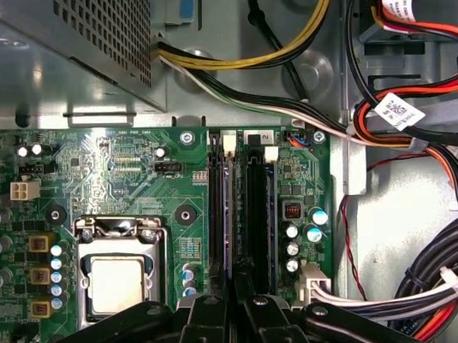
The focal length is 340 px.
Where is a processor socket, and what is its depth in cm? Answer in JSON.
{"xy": [120, 251], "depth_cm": 18.6}
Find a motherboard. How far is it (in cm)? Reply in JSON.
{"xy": [65, 227], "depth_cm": 19.3}
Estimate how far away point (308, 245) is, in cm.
17.9
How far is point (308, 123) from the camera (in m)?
0.184
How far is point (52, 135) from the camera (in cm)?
19.4
